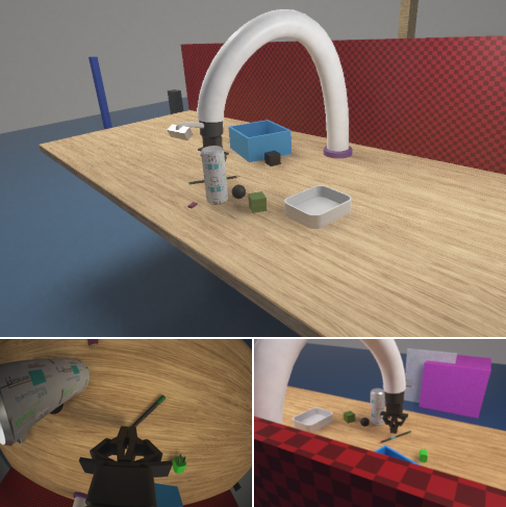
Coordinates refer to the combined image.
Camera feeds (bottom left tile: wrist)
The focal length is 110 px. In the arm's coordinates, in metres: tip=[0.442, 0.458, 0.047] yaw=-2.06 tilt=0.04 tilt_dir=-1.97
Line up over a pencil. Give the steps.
Pencil: at (149, 411)
Going straight down, the gripper lands at: (128, 424)
Offset right in the picture ≈ 0.031 m
Offset up in the picture ≈ 0.028 m
Picture right, in the arm's axes = (cos(yaw), sin(yaw)) = (cos(-2.06), sin(-2.06)) = (-0.470, -0.883)
Picture up, in the arm's axes = (-sin(yaw), cos(yaw)) = (0.883, -0.470)
Move = offset right * picture right + offset up * picture up = 0.031 * (-0.470, -0.883) + 0.028 * (0.883, -0.470) = (0.010, -0.041) m
Target = tip + move = (0.442, 0.458) + (0.010, -0.041) = (0.452, 0.417) m
Distance to move = sqrt(0.010^2 + (-0.041)^2) = 0.042 m
Lined up before the move (within 0.02 m)? 0.042 >= 0.02, so no
